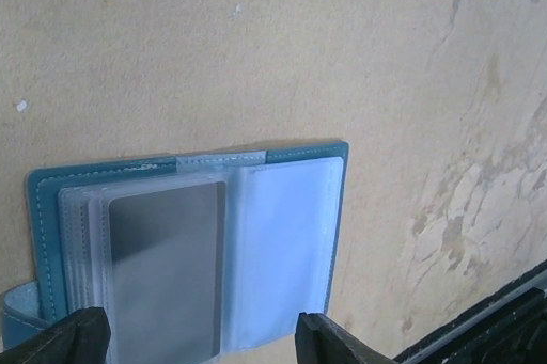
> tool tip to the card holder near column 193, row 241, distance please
It measures 1.9 in.
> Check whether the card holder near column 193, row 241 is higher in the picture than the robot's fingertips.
Yes.
